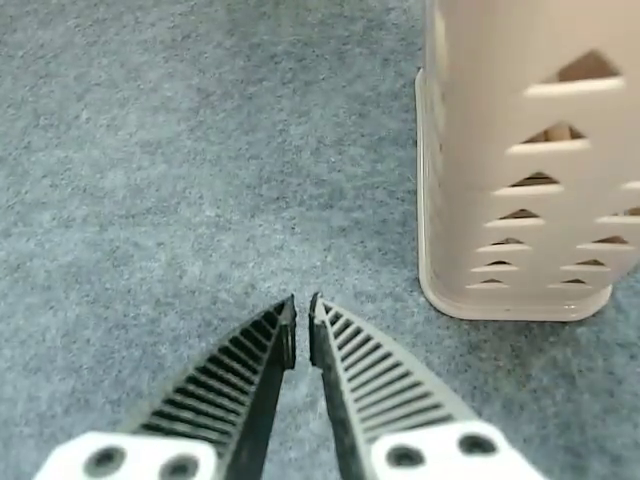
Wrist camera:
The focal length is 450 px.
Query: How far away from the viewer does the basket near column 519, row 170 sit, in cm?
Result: roughly 9.3 cm
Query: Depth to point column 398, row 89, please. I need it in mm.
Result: roughly 236 mm
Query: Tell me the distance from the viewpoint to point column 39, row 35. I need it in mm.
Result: roughly 325 mm
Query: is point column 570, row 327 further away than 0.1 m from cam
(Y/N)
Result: Y
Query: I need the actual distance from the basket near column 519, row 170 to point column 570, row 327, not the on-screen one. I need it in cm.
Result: roughly 10.2 cm
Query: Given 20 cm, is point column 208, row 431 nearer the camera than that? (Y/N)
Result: Y
